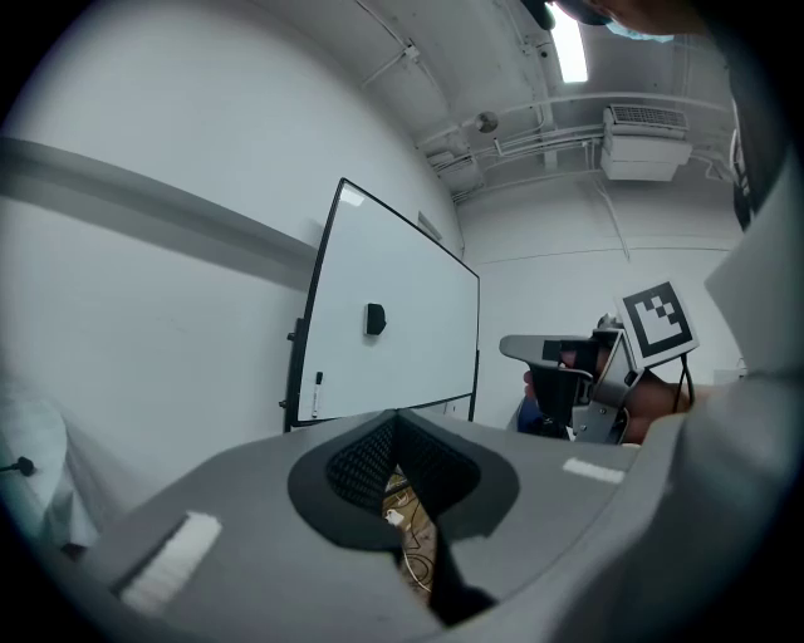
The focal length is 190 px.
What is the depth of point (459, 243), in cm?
221.1
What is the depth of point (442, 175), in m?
1.920
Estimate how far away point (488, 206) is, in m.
2.102
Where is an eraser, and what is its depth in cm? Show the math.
Pixel: (374, 320)
Edges: (375, 303), (375, 335)
Span in pixels = 335 − 303 = 32 px
True span ≈ 11.7 cm
Distance from the camera = focal length × true span ÷ span in pixels = 190 × 11.7 ÷ 32 = 69.5 cm
